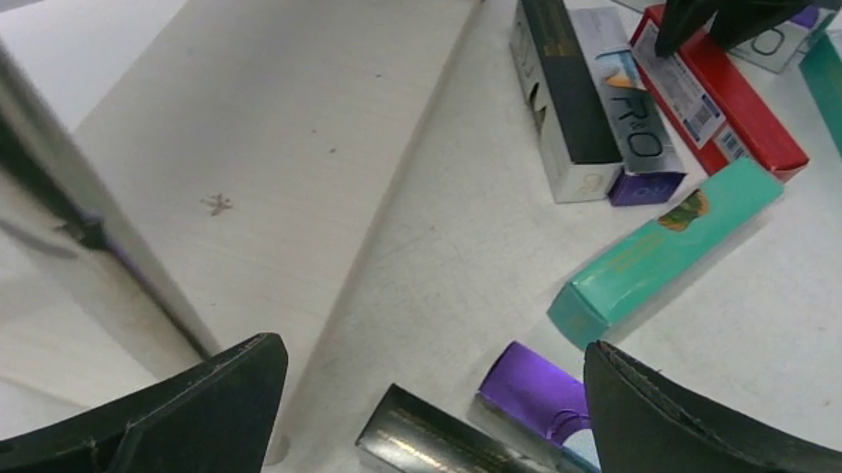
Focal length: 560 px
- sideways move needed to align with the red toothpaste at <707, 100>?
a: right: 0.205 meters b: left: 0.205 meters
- a
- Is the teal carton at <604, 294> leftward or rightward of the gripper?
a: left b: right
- b
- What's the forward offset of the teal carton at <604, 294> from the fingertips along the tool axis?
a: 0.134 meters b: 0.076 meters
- a
